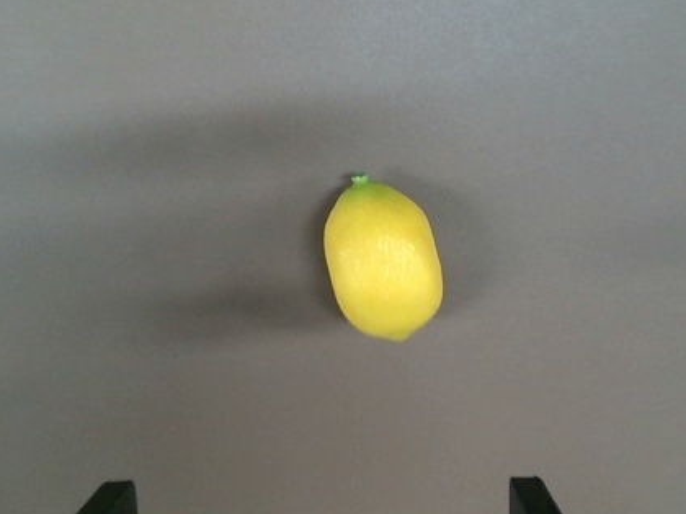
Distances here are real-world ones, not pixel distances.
dist point (567, 312) to point (72, 425):
32.5 cm
measured depth of point (151, 168):
36.5 cm
point (659, 30)/point (72, 425) closer to camera:
point (659, 30)
viewer distance to point (587, 317):
38.1 cm
depth to point (567, 312):
38.1 cm
range to point (327, 320):
38.9 cm
